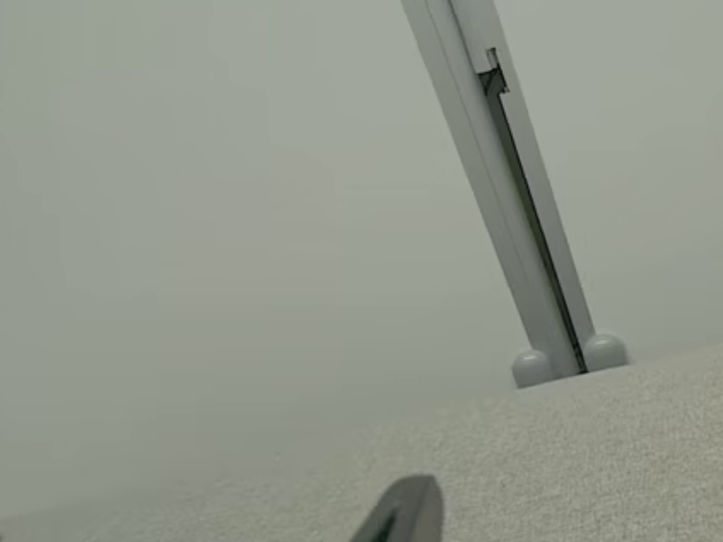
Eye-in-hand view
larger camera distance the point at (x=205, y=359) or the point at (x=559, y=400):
point at (x=205, y=359)
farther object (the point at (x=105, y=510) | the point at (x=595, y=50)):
point at (x=595, y=50)
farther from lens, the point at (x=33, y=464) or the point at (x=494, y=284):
point at (x=33, y=464)
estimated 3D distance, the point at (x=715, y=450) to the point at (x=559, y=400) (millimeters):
118
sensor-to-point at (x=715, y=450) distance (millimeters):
319
